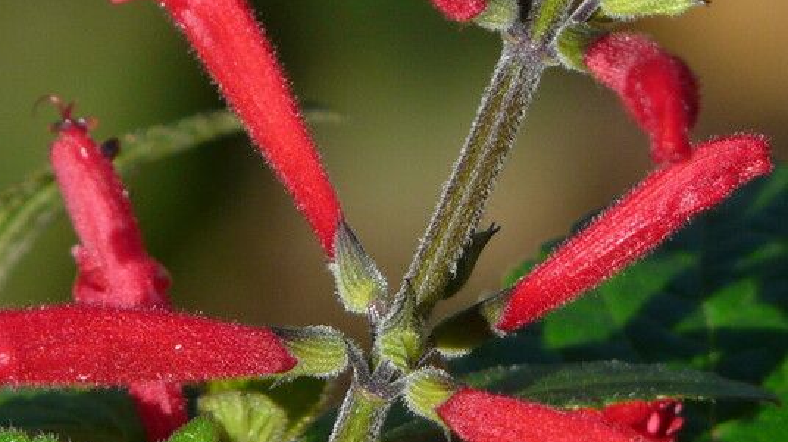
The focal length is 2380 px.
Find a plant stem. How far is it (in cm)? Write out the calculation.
Position in the image: (475, 172)
Edge pixels: (419, 310), (528, 49)
Size in the image = sqrt((528 - 419)^2 + (310 - 49)^2) = 283 px
Physical size ≈ 2.2 cm
Depth = focal length * physical size / size in the image = 2380 * 2.2 / 283 = 18.5 cm
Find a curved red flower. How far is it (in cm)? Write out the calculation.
Position in the image: (637, 226)
Edge pixels: (496, 323), (763, 138)
Size in the image = sqrt((763 - 496)^2 + (323 - 138)^2) = 325 px
Physical size ≈ 2.6 cm
Depth = focal length * physical size / size in the image = 2380 * 2.6 / 325 = 19.0 cm
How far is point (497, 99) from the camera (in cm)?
18.5
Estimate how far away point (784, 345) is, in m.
0.256
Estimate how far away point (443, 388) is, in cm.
18.6
